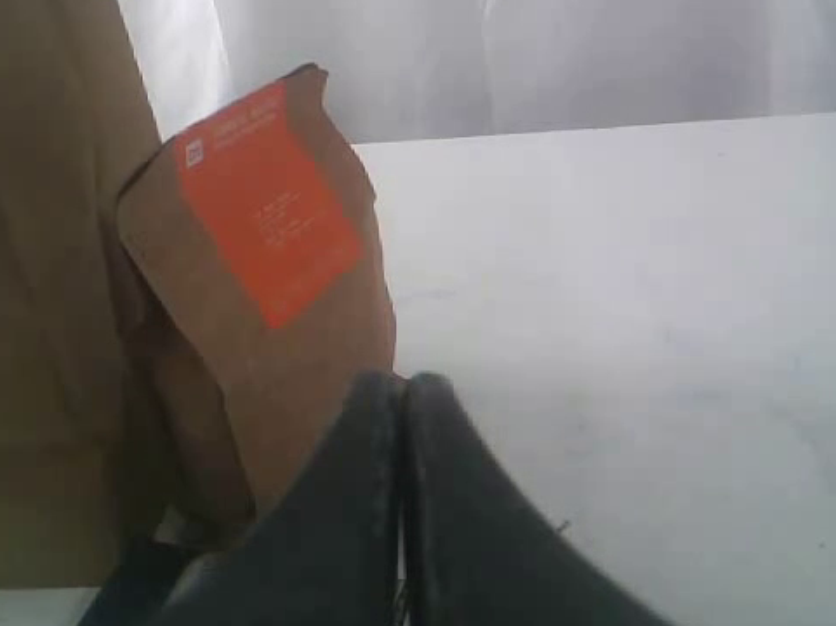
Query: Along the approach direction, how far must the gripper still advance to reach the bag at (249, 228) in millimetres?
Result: 211
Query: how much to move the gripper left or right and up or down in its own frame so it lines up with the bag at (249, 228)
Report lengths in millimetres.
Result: left 57 / down 51
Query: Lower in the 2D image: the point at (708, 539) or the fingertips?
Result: the point at (708, 539)
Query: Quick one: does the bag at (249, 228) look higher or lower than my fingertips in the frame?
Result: higher
